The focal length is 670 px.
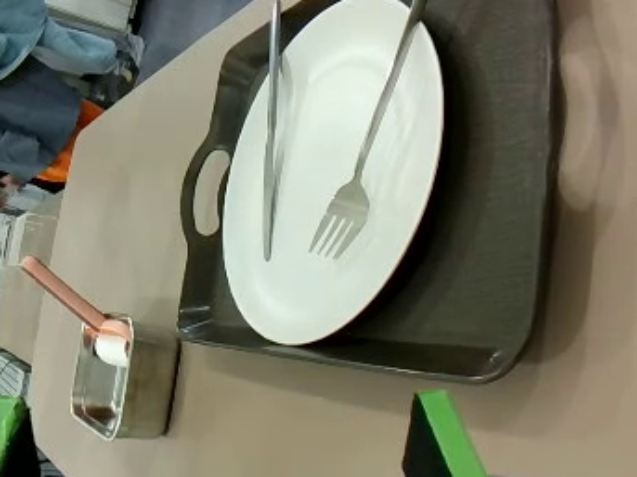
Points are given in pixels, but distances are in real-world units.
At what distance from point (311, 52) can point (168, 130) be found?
35.0 centimetres

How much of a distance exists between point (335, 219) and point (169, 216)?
0.360 metres

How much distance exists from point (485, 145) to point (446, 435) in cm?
28.1

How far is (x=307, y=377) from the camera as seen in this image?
477 mm

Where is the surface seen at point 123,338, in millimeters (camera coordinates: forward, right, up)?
(660, -196, -102)

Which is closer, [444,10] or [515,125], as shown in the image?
[515,125]

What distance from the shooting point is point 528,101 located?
0.355 meters

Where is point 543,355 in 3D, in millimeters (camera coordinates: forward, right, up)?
(320, 112, -57)

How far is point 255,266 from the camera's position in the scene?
533 mm

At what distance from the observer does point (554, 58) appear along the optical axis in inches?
12.91

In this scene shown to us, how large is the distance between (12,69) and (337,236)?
5.901 ft

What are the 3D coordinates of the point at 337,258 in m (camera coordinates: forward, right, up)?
(0.442, 0.012, -0.013)

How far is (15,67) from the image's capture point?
1900mm

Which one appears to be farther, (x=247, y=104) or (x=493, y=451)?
(x=247, y=104)

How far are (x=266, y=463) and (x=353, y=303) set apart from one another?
165 millimetres

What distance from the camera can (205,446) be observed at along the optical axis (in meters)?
0.575

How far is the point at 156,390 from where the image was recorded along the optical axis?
628 mm

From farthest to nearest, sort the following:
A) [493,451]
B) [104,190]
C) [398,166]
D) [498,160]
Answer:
[104,190]
[398,166]
[498,160]
[493,451]

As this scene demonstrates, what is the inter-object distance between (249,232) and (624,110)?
1.073 feet

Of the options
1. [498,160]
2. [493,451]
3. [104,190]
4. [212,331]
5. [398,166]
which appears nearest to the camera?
[493,451]

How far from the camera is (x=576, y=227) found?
32.1 cm

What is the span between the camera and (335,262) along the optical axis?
0.443m

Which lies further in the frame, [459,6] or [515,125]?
[459,6]
